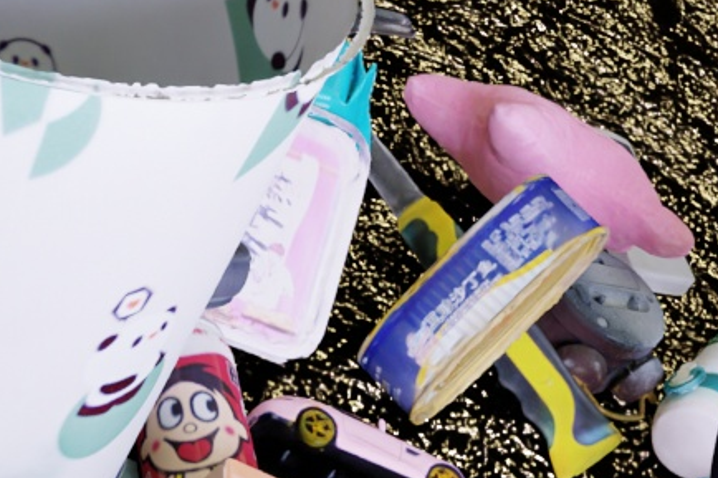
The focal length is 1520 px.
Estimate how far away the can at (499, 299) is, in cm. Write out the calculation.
Edge pixels: (385, 391), (580, 206)
Physical size: about 14.6 cm
Size in the image = sqrt((580 - 385)^2 + (391 - 206)^2) = 269 px
Depth = focal length * physical size / size in the image = 1520 * 14.6 / 269 = 82.5 cm
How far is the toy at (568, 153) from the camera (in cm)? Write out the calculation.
Edge pixels: (412, 116), (687, 228)
Physical size: about 18.9 cm
Size in the image = sqrt((687 - 412)^2 + (228 - 116)^2) = 297 px
Depth = focal length * physical size / size in the image = 1520 * 18.9 / 297 = 96.7 cm
